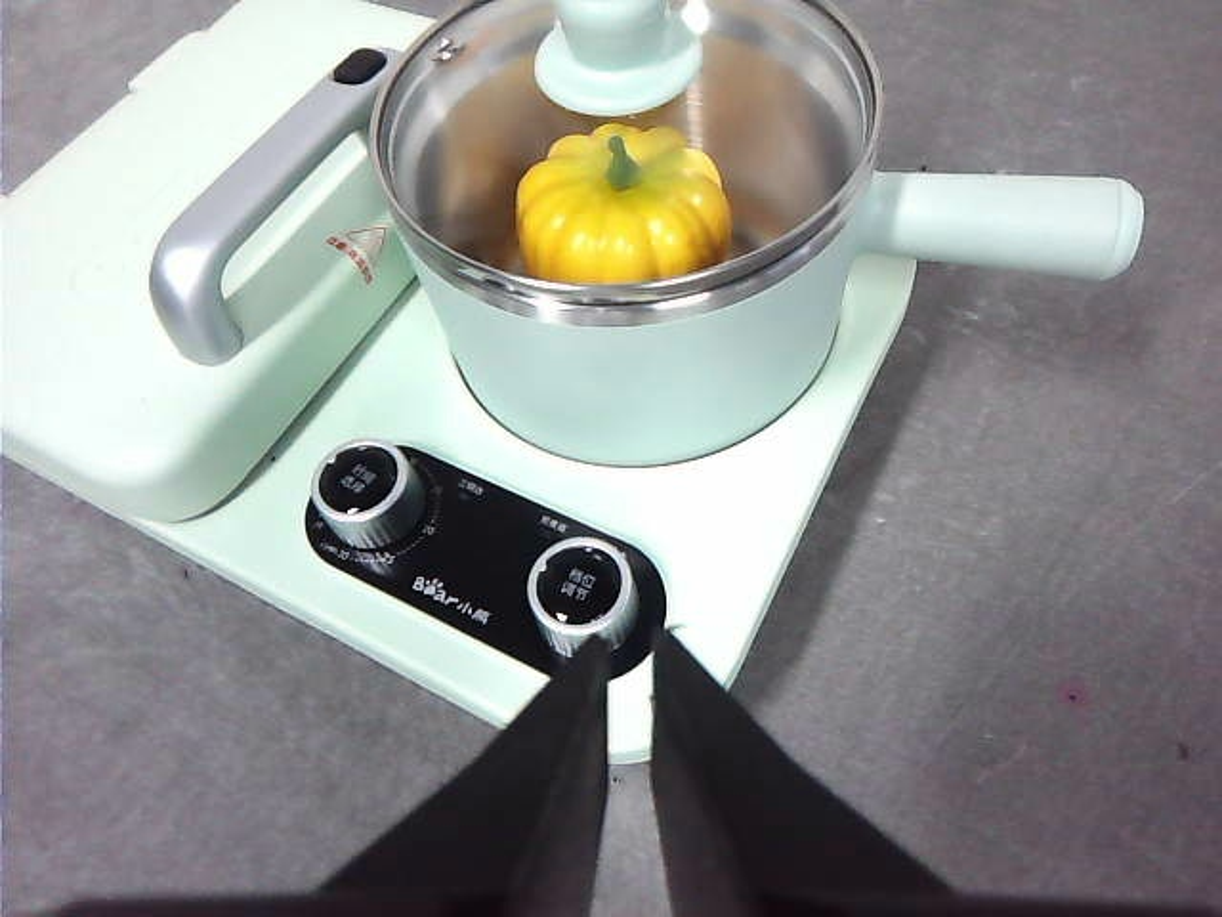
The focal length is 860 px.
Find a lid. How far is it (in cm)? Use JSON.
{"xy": [783, 96], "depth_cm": 28.7}
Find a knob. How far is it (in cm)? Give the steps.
Pixel: (579, 583)
Edges: (530, 604), (634, 586)
Apparent size = sqrt((634 - 530)^2 + (604 - 586)^2) = 106 px
Actual size ≈ 3.2 cm
Distance from the camera = focal length * actual size / apparent size = 860 * 3.2 / 106 = 26.0 cm
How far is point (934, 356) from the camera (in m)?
0.385
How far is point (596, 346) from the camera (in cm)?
24.6
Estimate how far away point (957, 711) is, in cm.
30.6
